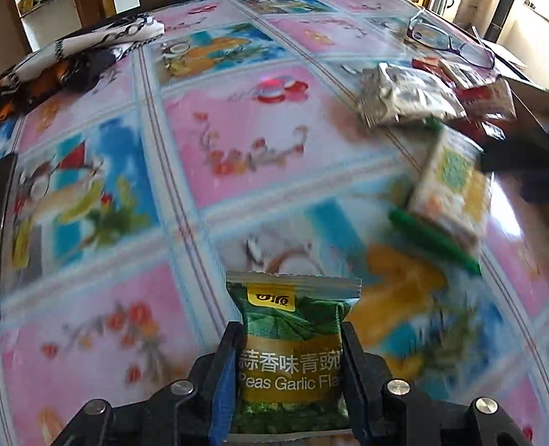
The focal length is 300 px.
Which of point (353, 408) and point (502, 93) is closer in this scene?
point (353, 408)

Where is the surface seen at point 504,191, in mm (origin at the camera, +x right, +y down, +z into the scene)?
(174, -29, 178)

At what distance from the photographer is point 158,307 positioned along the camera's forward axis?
5.11 inches

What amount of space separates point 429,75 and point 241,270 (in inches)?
8.93

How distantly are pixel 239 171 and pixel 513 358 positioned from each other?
0.194m

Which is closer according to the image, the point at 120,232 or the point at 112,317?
the point at 112,317

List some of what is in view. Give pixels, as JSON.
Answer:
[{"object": "patterned cloth", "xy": [63, 56]}]

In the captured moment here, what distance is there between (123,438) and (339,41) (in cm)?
37.2

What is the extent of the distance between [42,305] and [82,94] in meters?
0.216

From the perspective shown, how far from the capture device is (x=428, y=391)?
4.27 inches

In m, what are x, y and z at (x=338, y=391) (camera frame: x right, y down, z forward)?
(0.022, 0.058, 0.089)

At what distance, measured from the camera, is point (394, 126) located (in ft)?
0.668

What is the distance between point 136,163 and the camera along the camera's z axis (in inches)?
7.06

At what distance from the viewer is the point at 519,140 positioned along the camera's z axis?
3.43 inches

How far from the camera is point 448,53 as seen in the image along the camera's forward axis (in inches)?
12.36

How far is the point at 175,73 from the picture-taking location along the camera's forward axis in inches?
9.54

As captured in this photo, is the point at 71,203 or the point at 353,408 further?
the point at 71,203

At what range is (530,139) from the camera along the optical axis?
8.1 centimetres
